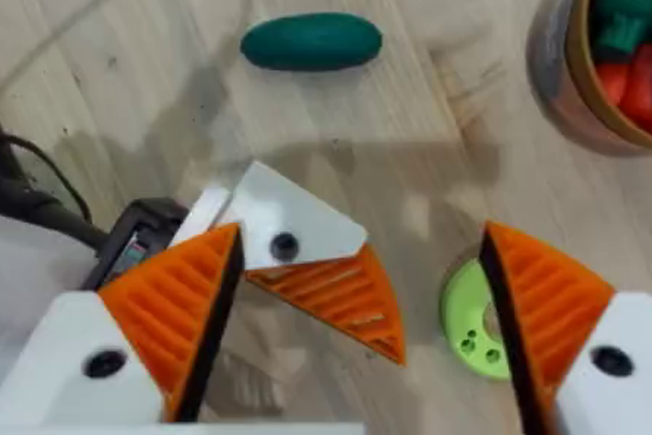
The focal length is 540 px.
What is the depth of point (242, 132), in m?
0.365
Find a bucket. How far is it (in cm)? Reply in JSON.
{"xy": [632, 66], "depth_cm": 31.0}
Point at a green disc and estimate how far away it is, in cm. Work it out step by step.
Pixel: (473, 317)
Endpoints: (457, 270), (482, 374)
Apparent size = √((482 − 457)² + (374 − 270)²) = 107 px
Physical size ≈ 7.3 cm
Distance from the camera = focal length × physical size / apparent size = 540 × 7.3 / 107 = 36.8 cm
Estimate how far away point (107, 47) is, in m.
0.356
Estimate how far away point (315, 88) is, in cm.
36.3
